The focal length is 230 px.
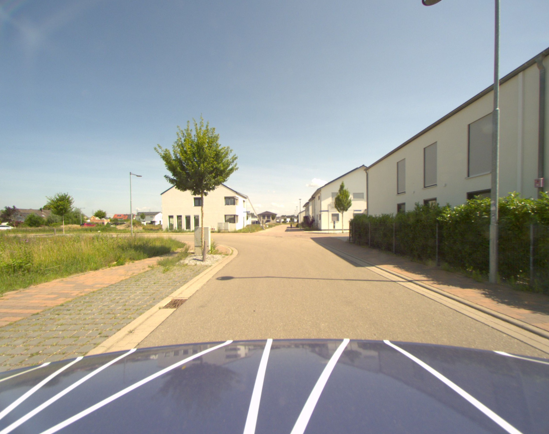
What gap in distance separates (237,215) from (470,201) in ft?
101

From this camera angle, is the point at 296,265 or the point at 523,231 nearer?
the point at 523,231

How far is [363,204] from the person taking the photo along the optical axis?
32695mm

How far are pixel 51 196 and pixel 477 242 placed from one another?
135 ft

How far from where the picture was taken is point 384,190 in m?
17.0

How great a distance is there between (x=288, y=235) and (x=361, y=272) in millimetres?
18601

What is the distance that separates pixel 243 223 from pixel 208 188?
29882mm

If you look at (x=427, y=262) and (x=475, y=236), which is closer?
(x=475, y=236)

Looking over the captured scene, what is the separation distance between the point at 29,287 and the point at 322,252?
35.6ft

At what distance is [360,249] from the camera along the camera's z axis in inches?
495

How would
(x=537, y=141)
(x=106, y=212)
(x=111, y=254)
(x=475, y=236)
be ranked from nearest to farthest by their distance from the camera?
1. (x=475, y=236)
2. (x=537, y=141)
3. (x=111, y=254)
4. (x=106, y=212)

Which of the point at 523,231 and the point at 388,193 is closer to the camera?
the point at 523,231

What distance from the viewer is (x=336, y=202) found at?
2885 cm

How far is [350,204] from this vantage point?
2822 cm

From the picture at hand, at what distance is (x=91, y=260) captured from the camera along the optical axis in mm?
7813

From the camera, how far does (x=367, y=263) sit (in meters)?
8.48

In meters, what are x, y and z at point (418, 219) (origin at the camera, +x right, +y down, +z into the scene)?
(5.11, 0.12, 8.17)

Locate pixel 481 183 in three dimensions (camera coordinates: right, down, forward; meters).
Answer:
(7.61, -1.22, 8.55)

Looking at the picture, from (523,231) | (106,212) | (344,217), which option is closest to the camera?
(523,231)

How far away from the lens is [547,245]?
4469 mm

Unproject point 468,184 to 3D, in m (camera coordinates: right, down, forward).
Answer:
(7.62, -1.26, 9.16)

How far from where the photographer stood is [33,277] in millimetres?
5929

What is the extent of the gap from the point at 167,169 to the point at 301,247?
360 inches
